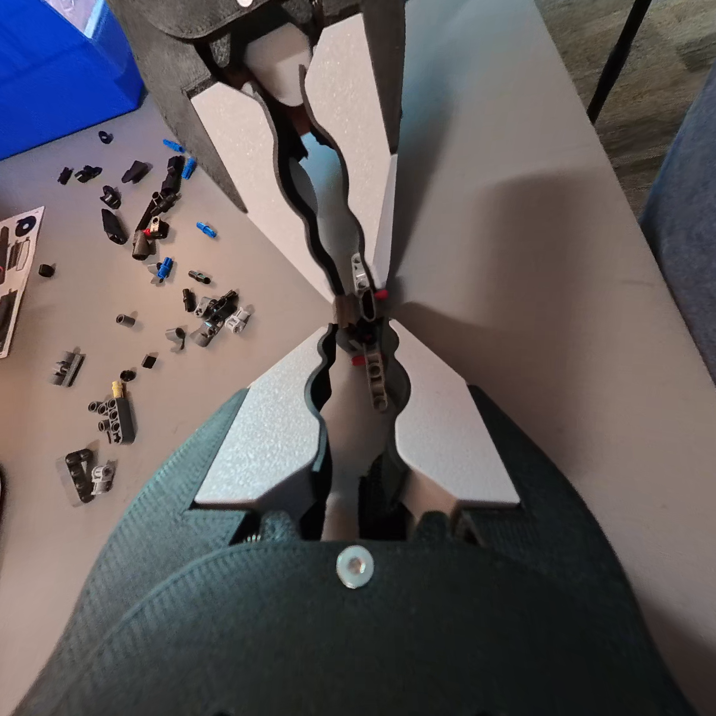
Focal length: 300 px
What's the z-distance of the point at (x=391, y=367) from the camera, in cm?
10.9 cm.
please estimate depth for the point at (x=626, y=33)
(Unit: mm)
597 mm.
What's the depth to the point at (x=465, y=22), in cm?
20.0 cm.
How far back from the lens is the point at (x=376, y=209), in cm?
12.8 cm.
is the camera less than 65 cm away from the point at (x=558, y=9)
No.
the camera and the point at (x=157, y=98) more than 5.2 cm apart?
Yes.
